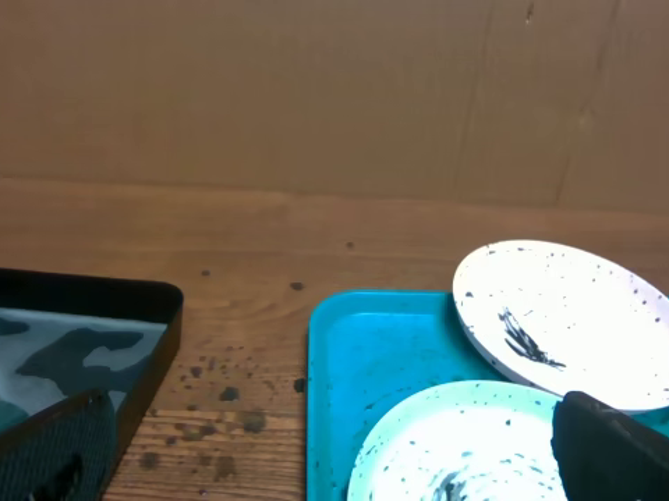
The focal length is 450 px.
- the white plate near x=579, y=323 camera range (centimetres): 38
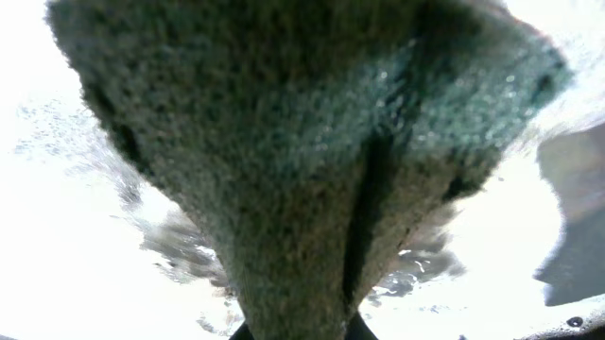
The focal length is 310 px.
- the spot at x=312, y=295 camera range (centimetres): 6
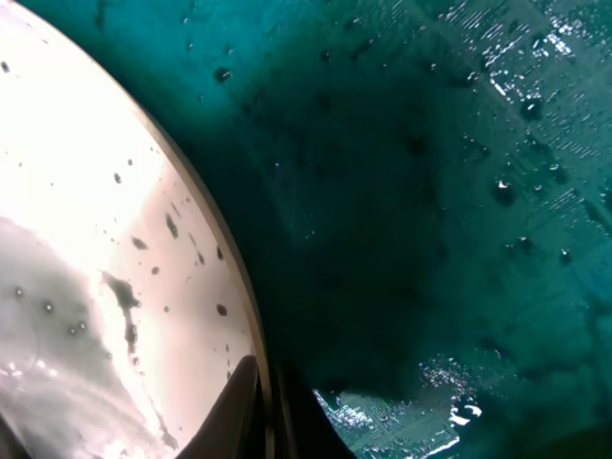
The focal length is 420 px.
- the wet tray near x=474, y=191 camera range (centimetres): 8
